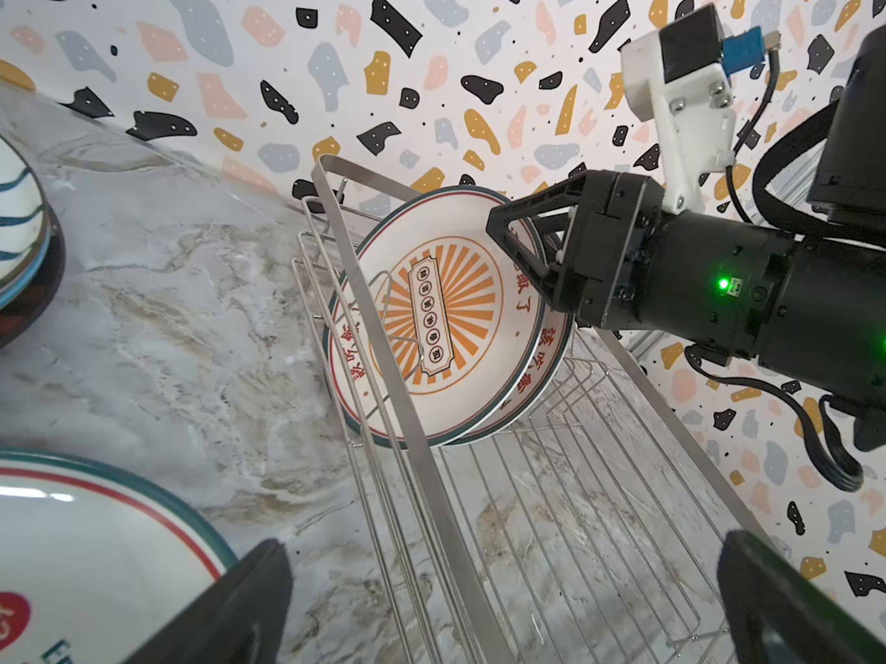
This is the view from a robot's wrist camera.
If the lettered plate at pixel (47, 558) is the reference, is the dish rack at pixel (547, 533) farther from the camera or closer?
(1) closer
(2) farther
2
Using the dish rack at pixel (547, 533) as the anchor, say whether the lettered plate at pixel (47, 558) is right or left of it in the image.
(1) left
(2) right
1
